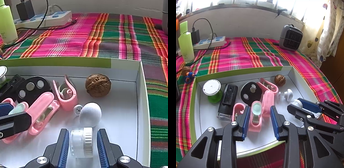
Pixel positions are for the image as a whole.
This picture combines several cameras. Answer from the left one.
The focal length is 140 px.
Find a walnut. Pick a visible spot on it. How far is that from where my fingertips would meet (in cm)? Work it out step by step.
Where the fingertips would meet: at (82, 136), depth ≈ 12.9 cm
Walnut: at (98, 85), depth ≈ 15.4 cm
Forward = object depth - fingertip depth = 15.4 - 12.9 = 2.5 cm
Right of the fingertips ≈ 1.8 cm
Down from the fingertips ≈ -5.1 cm
Straight-line distance = √(forward² + right² + down²) = √(2.5² + 1.8² + (-5.1)²) = 6.0 cm
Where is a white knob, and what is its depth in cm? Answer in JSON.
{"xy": [90, 114], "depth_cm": 13.0}
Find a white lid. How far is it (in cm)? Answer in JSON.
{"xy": [81, 142], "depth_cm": 10.7}
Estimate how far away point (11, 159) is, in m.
0.127
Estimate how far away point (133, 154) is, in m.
0.119
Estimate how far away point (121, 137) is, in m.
0.133
